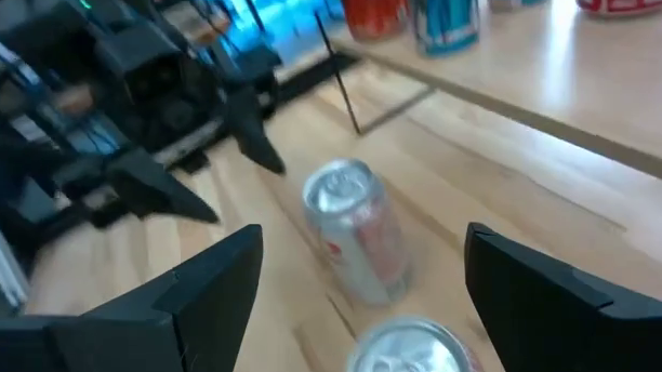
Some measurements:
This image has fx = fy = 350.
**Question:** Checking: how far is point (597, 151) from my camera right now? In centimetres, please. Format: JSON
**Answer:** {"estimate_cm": 18.3}

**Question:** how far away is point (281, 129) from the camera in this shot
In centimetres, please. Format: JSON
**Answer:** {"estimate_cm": 61.8}

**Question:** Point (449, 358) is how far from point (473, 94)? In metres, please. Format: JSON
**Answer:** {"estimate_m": 0.176}

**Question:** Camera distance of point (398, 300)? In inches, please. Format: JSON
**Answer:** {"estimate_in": 12.2}

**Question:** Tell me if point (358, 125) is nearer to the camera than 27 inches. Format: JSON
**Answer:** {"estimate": true}

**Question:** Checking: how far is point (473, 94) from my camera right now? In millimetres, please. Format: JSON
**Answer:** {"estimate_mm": 246}

